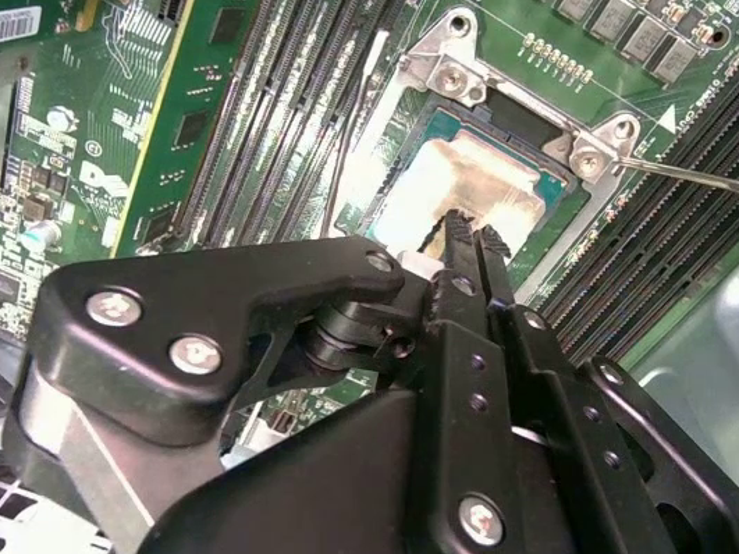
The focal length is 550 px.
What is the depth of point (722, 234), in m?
0.18
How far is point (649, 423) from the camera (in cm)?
10.7
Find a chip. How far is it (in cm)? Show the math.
Pixel: (194, 123)
Edges: (185, 146), (198, 112)
Apparent size = sqrt((198 - 185)^2 + (146 - 112)^2) = 36 px
Actual size ≈ 1.0 cm
Distance from the camera = focal length * actual size / apparent size = 550 * 1.0 / 36 = 15.3 cm
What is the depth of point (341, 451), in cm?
6.9
